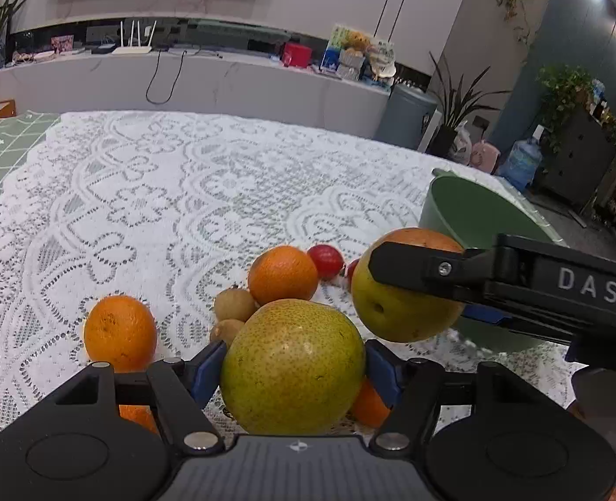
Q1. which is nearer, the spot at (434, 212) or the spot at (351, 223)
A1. The spot at (434, 212)

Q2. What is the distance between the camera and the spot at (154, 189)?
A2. Approximately 302 millimetres

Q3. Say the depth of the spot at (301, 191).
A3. Approximately 371 millimetres

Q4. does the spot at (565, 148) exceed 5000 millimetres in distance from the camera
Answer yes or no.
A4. No

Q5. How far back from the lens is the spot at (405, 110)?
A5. Approximately 1539 millimetres

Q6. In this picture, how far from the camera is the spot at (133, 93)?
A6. Approximately 1339 millimetres

